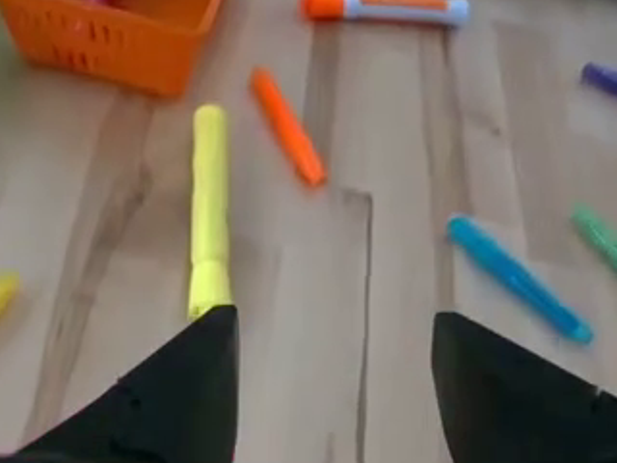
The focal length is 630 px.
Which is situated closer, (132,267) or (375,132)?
(132,267)

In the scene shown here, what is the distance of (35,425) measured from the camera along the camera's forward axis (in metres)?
0.23

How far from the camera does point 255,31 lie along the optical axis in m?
0.39

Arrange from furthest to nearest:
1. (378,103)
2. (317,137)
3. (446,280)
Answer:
(378,103)
(317,137)
(446,280)

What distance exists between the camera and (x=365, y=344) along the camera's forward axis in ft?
0.92

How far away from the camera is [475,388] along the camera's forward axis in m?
0.09

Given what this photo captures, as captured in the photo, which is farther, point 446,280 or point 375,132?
point 375,132

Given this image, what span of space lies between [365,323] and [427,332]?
0.099ft

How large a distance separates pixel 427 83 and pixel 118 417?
367 millimetres

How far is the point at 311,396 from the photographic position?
0.26 meters

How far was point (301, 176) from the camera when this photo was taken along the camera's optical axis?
330mm

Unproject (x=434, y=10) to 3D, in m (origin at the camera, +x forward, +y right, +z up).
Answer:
(0.426, 0.085, 0.150)

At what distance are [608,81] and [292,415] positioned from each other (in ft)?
1.10

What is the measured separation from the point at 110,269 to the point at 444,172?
0.19 meters

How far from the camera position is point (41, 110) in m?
0.32

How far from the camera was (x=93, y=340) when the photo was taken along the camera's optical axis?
0.25 m

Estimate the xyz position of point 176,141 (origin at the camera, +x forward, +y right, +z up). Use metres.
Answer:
(0.325, -0.069, 0.047)

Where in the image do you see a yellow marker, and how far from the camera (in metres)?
[209, 205], 0.287 metres
